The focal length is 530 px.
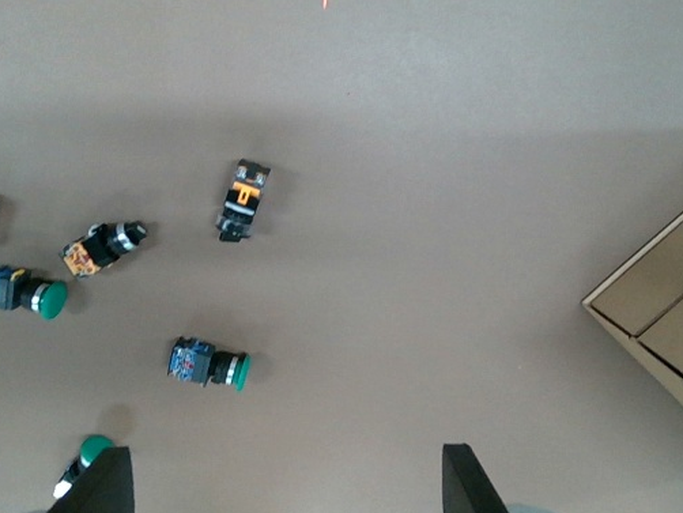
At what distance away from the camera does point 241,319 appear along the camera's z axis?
1.771ft

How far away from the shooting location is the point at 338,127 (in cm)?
48.7

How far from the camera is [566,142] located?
500 mm

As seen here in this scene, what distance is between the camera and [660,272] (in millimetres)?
494

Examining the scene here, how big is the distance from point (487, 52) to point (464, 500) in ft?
1.432

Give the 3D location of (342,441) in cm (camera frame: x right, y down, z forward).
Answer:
(0.0, 20.8, 58.9)

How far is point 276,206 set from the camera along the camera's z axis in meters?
0.506

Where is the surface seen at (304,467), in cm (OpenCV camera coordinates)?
(-4.3, 24.2, 59.8)

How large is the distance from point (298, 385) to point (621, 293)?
33.7cm

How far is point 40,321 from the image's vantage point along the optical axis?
531 mm

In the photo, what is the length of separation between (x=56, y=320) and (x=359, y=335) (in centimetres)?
31.5

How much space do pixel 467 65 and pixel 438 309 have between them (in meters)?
0.236

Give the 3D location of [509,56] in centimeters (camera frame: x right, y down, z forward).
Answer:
(15.0, -17.9, 47.6)

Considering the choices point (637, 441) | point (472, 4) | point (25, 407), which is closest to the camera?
point (472, 4)

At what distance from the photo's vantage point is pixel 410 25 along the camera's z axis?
0.464 meters

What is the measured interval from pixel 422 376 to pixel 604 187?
0.263 metres

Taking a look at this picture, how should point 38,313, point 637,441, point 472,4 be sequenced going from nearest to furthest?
point 472,4 → point 38,313 → point 637,441

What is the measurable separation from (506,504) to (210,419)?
0.363 meters

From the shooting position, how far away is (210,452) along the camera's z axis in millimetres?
586

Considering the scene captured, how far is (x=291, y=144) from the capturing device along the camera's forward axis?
490 mm

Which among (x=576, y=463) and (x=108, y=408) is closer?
(x=108, y=408)

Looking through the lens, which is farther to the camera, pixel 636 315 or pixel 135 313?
pixel 135 313

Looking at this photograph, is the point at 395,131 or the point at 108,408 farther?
the point at 108,408
